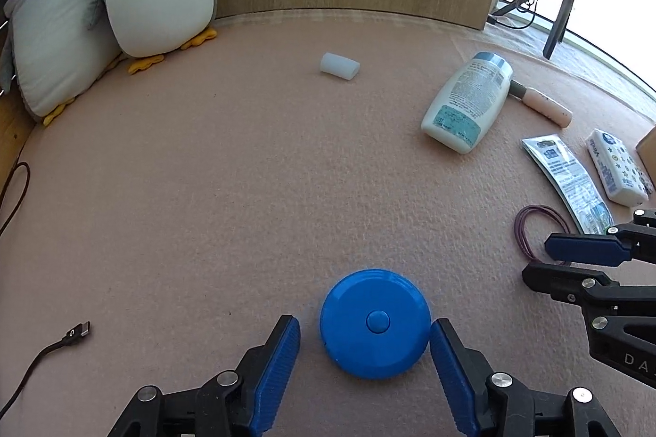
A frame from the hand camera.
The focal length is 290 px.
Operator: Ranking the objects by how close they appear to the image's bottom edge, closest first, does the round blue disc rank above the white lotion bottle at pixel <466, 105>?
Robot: yes
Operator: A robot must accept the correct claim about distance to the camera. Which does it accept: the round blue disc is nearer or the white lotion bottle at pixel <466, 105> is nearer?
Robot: the round blue disc is nearer
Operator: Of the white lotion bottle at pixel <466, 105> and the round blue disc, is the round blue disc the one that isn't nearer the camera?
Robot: no
